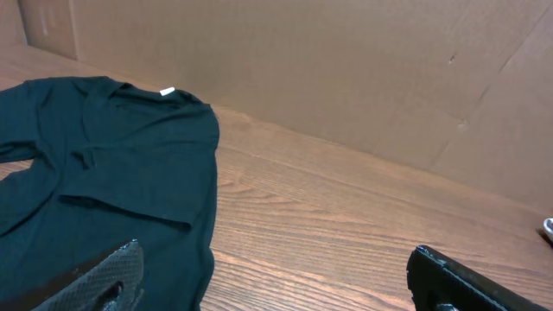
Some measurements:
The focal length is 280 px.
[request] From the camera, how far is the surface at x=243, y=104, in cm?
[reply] approximately 60.5cm
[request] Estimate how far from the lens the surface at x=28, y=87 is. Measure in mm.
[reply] approximately 410mm
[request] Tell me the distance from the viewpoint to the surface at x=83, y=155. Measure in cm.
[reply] approximately 32.5cm
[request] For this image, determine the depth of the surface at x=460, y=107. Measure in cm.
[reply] approximately 57.0cm
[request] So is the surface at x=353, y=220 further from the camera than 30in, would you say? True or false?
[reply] false
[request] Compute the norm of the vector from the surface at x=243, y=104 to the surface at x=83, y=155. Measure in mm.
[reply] approximately 338mm
